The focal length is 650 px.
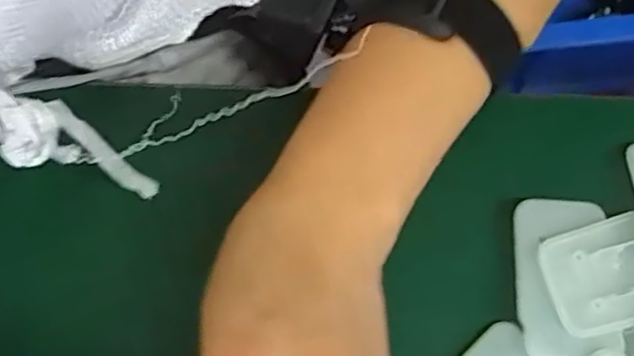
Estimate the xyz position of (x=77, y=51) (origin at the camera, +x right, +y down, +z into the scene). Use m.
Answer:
(-0.071, -0.037, 0.200)

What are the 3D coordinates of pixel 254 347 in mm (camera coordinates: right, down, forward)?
(-19, 53, 202)

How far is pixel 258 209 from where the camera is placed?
24.1 centimetres

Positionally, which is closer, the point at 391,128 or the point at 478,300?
the point at 391,128

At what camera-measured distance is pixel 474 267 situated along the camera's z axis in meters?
0.273

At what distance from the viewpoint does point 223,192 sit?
1.060 feet

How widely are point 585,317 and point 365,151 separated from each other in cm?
11.4

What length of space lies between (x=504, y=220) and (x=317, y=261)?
9.8cm

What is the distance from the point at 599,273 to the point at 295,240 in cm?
13.0

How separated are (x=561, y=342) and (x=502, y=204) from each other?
6.3 cm

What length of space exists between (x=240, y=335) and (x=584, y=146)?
0.178 metres

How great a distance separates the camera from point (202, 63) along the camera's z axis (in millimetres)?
344

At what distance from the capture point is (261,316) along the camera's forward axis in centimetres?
20.8

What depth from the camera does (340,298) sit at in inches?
8.65

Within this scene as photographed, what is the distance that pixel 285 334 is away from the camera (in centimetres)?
20.2

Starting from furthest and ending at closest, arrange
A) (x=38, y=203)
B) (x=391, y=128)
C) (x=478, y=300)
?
1. (x=38, y=203)
2. (x=478, y=300)
3. (x=391, y=128)

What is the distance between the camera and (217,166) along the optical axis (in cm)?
32.4

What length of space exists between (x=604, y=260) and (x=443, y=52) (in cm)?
11.0

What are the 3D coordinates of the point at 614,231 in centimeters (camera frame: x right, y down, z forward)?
(12.6, 2.3, 27.2)

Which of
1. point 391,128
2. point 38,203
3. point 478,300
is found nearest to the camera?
point 391,128

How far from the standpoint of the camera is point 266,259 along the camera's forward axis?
22.4cm

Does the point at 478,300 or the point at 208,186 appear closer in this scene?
the point at 478,300
